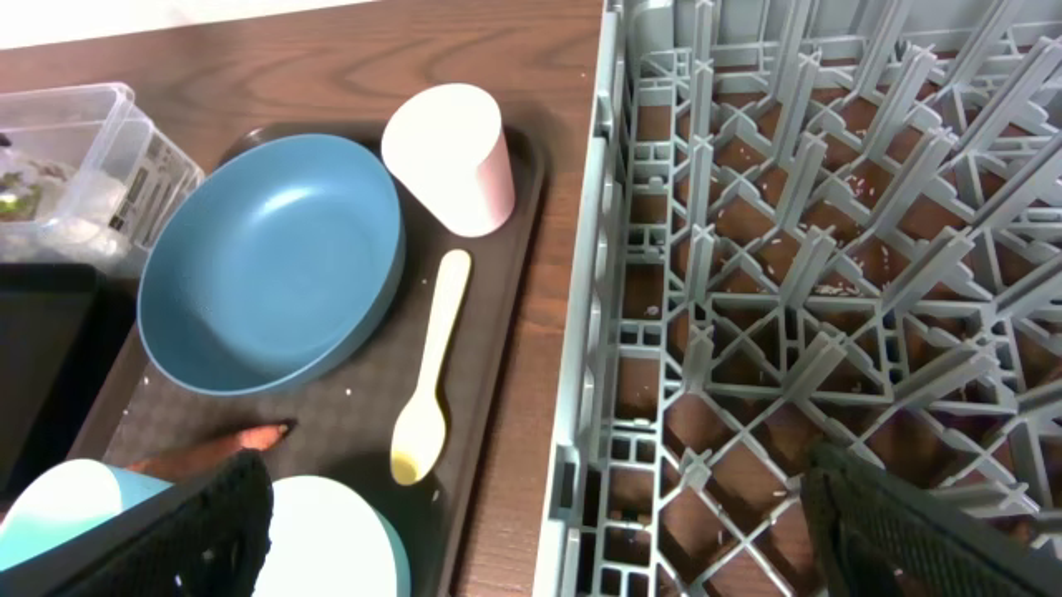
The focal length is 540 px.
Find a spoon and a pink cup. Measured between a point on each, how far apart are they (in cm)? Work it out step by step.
Spoon: at (418, 438), depth ≈ 33.1 cm
Pink cup: at (443, 150), depth ≈ 33.0 cm
Gap in the image plane ≈ 17.8 cm
Depth gap = 33.1 - 33.0 = 0.1 cm
Total distance = √(gap in the image plane² + depth gap²) = √(17.8² + 0.1²) = 17.8 cm
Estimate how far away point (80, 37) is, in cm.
64.6
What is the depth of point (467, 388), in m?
0.345
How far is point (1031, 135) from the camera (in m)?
0.324
